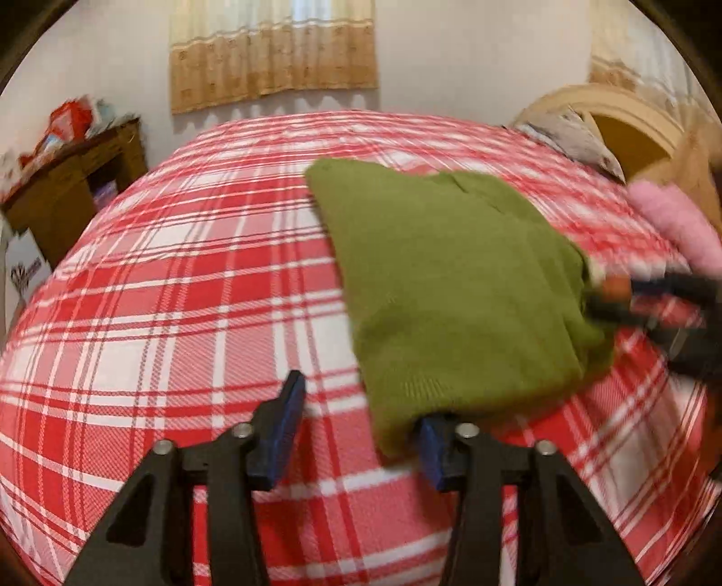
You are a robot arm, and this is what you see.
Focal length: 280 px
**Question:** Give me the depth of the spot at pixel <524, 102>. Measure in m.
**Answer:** 1.333 m

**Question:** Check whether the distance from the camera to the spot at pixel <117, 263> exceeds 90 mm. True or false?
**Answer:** True

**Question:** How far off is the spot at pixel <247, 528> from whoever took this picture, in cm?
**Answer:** 4.5 cm

